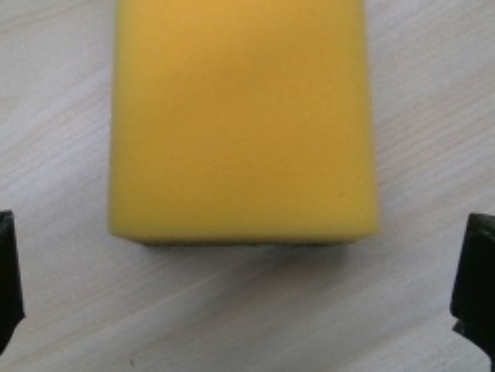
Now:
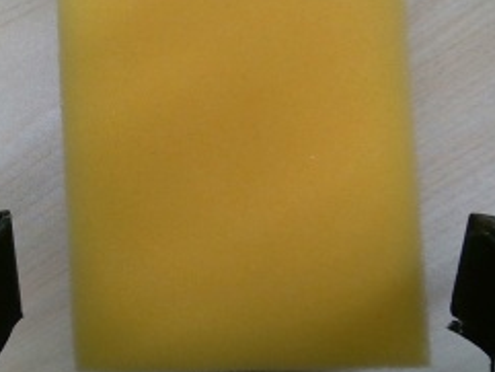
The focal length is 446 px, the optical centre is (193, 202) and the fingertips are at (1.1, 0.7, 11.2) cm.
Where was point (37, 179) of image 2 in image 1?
[85, 122]
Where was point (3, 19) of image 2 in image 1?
[70, 5]
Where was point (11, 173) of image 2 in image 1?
[64, 117]
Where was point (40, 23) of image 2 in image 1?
[98, 9]
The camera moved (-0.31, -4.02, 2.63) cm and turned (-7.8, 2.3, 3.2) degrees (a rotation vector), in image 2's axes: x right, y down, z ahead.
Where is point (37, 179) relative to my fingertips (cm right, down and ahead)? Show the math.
Match in image 1: (85, 122)
Lens distortion: small
With the camera's turn undone = (85, 122) rotated by (7.8, -2.3, -3.2) degrees = (56, 63)
Parallax in y = 63 - 179 = -116 px
Pixels from centre = 63 - 202 = -139 px
Depth = (focal length · move down - pixels from centre · move ahead) / parallax = (446 · (-4.02) - (-139) · 2.63) / (-116) = (-1792.92 - (-365.57)) / (-116) = -1427.35 / (-116) = 12.3 cm
Right of the camera = (x - centre x) · depth / focal length = (37 - 193) · 12.3 / 446 = -4.3 cm
Down from the camera = (y - centre y) · depth / focal length = (179 - 202) · 12.3 / 446 = -0.6 cm
Offset = (right, down, depth) - fingertips = (-4.3, -0.6, 12.3) - (1.1, 0.7, 11.2) = (-5.4, -1.3, 1.1) cm
Between the fingers? no
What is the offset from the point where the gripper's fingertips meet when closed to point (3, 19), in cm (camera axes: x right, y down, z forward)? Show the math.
Match in image 1: (70, 5)
Lens distortion: small
With the camera's turn undone = (70, 5) rotated by (7.8, -2.3, -3.2) degrees = (27, -67)
Parallax in y = -67 - 19 = -86 px
Pixels from centre = -67 - 202 = -269 px
Depth = (focal length · move down - pixels from centre · move ahead) / parallax = (446 · (-4.02) - (-269) · 2.63) / (-86) = (-1792.92 - (-707.47)) / (-86) = -1085.45 / (-86) = 12.6 cm
Right of the camera = (x - centre x) · depth / focal length = (3 - 193) · 12.6 / 446 = -5.4 cm
Down from the camera = (y - centre y) · depth / focal length = (19 - 202) · 12.6 / 446 = -5.2 cm
Offset = (right, down, depth) - fingertips = (-5.4, -5.2, 12.6) - (1.1, 0.7, 11.2) = (-6.5, -5.9, 1.4) cm
Between the fingers? no
